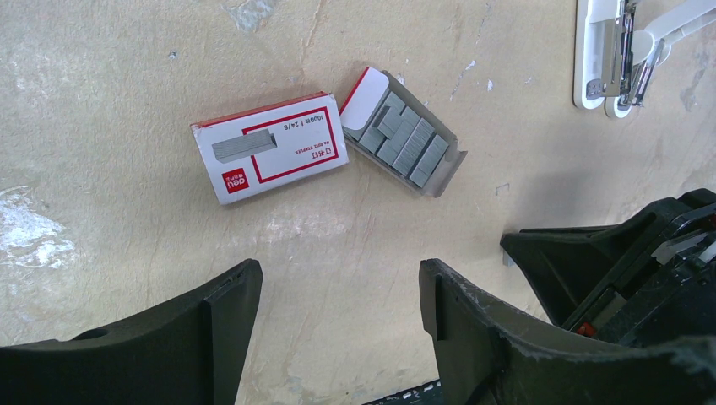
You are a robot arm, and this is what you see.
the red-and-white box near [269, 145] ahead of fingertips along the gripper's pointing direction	2.2 inches
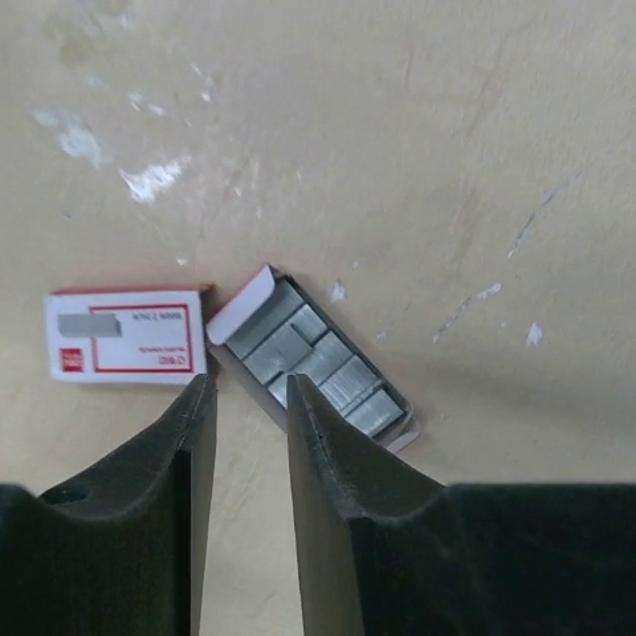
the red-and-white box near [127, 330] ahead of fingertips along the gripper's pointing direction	2.3 inches
